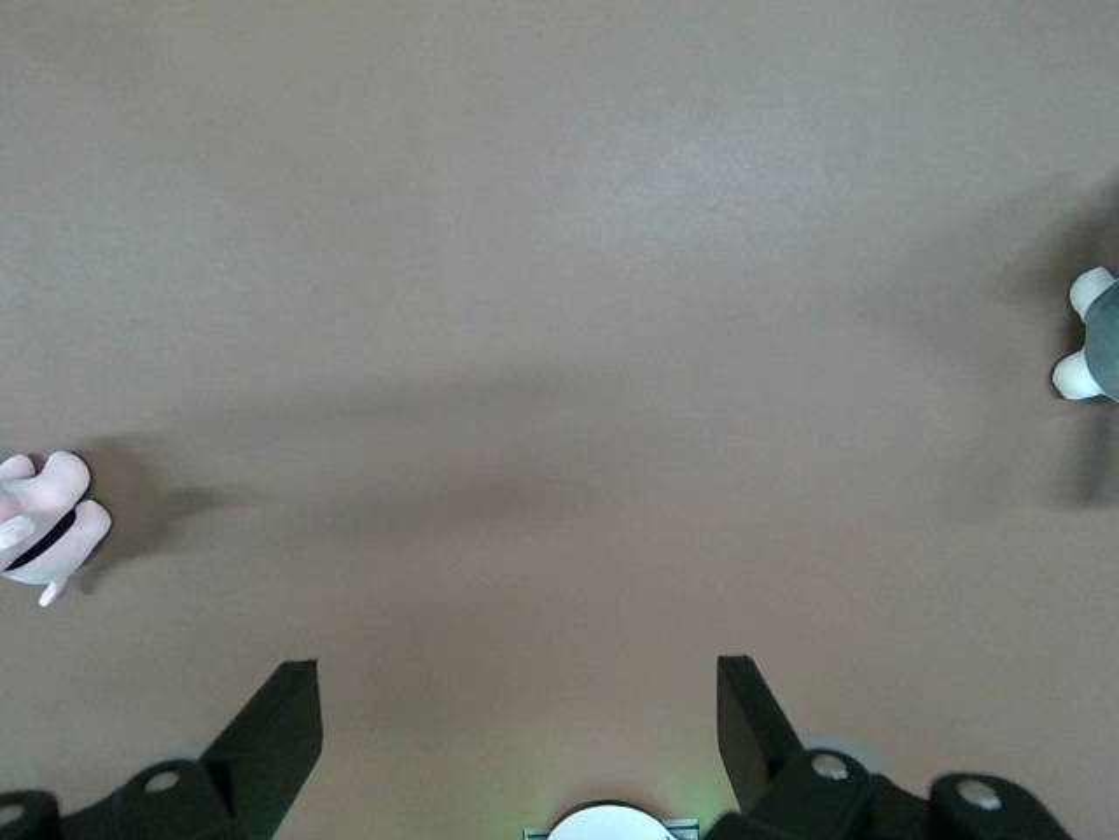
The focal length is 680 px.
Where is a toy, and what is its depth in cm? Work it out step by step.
Pixel: (53, 529)
Opposite edges: (55, 454), (55, 599)
Apparent span = 599 - 454 = 145 px
Physical span ≈ 14.2 cm
Distance from the camera = focal length · physical span / apparent span = 680 · 14.2 / 145 = 66.6 cm
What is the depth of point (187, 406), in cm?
62.8
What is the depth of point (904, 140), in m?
0.553
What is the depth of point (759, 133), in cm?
55.7
